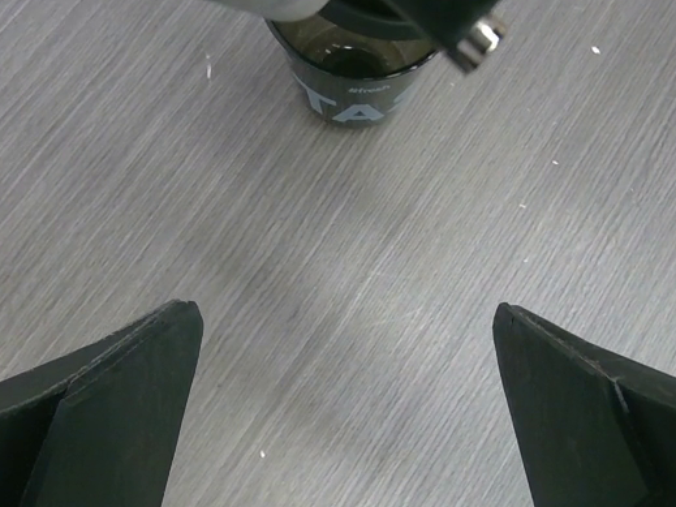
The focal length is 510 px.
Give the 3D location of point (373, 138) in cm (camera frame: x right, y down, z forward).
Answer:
(2.1, -6.8, 30.4)

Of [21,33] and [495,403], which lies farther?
[21,33]

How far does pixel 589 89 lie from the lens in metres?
0.311

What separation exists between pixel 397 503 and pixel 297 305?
120 mm

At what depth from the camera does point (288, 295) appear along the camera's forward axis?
11.39 inches

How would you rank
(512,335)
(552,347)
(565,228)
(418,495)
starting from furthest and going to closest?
(565,228) → (418,495) → (512,335) → (552,347)

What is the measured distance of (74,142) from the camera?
300mm

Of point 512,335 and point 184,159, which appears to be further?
point 184,159

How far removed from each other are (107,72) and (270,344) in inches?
7.40

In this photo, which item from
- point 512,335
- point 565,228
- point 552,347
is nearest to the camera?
point 552,347

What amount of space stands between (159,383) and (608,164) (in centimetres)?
28.9

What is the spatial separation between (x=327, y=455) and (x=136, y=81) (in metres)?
0.242

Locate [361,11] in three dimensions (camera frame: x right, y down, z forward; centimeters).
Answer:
(0.8, -8.5, 17.8)

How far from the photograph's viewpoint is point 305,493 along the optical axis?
0.274m

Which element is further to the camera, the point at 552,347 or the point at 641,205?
the point at 641,205

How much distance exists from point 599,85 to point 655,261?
11.4 cm

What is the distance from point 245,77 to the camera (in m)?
0.308

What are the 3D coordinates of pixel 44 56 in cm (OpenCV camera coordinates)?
(-17.4, -11.7, 30.8)

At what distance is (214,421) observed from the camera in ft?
0.914

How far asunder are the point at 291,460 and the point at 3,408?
0.725ft

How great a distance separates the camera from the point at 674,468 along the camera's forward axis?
6.7 cm

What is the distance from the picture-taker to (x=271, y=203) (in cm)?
29.7

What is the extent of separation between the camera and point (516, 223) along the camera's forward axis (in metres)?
0.298
